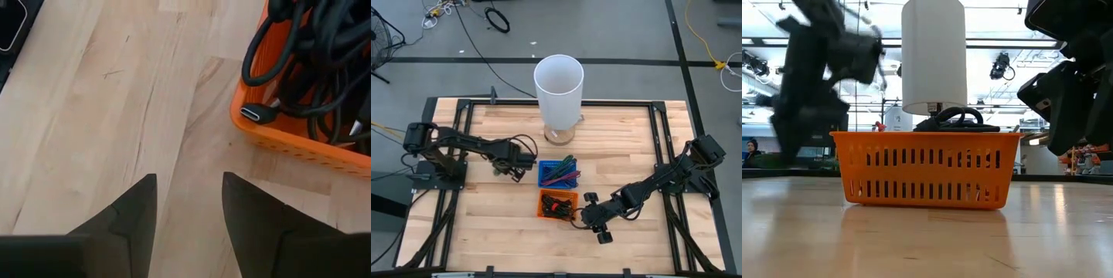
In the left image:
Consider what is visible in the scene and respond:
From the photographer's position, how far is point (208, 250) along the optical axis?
14.6 cm

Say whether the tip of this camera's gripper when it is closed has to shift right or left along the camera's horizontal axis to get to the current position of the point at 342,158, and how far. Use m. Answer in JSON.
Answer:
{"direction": "right", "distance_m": 0.058}

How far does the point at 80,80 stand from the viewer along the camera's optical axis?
185mm

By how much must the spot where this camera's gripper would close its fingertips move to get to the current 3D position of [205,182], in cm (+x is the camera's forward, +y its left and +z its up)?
(4.7, -0.9, -0.8)

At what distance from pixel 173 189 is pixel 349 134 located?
100mm

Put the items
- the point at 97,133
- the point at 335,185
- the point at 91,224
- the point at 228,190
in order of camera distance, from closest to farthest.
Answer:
1. the point at 91,224
2. the point at 228,190
3. the point at 335,185
4. the point at 97,133

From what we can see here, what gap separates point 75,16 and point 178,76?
107 mm

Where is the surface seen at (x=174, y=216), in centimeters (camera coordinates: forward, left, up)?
(15.2, 0.7, -4.7)

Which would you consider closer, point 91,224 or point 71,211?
point 91,224

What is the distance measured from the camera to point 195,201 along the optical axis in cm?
15.4

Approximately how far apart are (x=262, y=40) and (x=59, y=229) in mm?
159

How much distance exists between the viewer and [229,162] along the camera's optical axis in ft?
0.52

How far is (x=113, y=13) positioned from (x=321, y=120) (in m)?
0.17

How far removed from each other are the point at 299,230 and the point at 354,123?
9.7cm

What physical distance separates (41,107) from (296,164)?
0.595 ft

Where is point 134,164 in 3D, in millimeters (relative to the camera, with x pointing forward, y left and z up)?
(163, 34, -17)

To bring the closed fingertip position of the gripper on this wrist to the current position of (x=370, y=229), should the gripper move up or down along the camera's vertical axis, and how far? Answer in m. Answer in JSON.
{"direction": "down", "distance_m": 0.030}

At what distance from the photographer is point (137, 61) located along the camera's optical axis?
0.19 metres

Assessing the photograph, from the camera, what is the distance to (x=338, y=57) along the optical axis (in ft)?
0.37

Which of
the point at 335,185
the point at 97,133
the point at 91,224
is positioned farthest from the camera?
the point at 97,133

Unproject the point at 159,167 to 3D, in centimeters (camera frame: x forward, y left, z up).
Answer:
(16.2, 1.8, -1.8)

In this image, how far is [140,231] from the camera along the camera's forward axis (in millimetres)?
65

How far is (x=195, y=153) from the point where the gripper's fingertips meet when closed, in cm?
5.4

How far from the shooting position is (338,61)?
11.2cm

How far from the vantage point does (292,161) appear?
0.514 ft

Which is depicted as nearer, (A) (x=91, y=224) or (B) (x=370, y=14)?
(A) (x=91, y=224)

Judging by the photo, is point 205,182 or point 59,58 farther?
point 59,58
